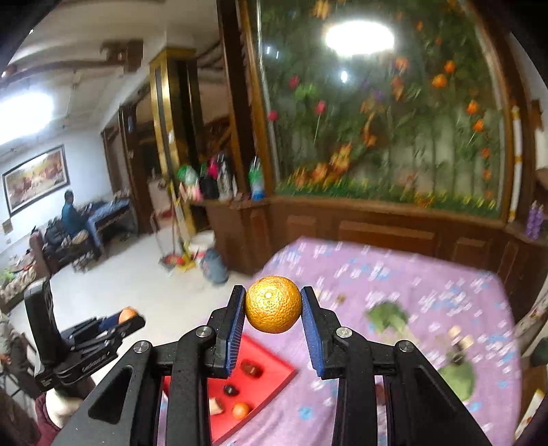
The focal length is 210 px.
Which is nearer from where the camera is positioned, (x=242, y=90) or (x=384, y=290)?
(x=384, y=290)

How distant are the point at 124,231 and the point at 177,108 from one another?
284.8 centimetres

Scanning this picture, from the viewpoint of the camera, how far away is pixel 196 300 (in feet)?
5.729

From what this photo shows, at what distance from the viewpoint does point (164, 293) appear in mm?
1864

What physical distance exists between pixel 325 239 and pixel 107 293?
246.7 cm

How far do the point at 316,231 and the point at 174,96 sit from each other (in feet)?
6.498

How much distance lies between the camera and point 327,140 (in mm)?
1280

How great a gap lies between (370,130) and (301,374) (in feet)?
4.343

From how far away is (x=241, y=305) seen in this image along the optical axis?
0.105 metres

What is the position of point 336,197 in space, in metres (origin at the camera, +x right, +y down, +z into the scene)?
(0.457, -0.277, 1.407)

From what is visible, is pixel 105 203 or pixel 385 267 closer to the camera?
pixel 385 267

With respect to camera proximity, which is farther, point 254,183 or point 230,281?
point 230,281

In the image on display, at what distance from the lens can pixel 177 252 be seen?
7.852ft

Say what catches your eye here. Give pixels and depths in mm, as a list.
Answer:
- purple tablecloth (427, 292): 483 mm
- tray (274, 372): 371 mm
- wooden cabinet (376, 237): 1296 mm

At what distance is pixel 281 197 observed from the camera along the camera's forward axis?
1605 millimetres

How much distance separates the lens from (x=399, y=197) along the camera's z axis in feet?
3.868

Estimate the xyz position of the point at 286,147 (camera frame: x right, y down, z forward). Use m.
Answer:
(0.120, -0.668, 1.474)

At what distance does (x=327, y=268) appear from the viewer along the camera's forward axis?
0.681 metres
